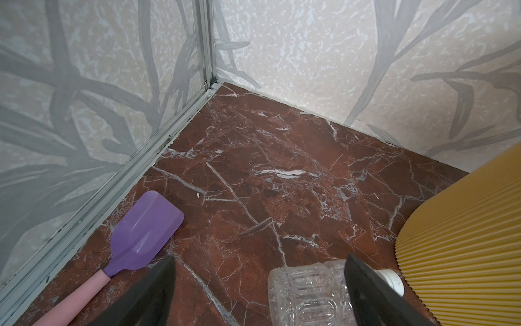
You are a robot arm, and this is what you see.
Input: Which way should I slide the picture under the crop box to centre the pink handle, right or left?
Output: Right.
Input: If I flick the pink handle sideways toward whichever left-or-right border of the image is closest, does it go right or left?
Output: Left.
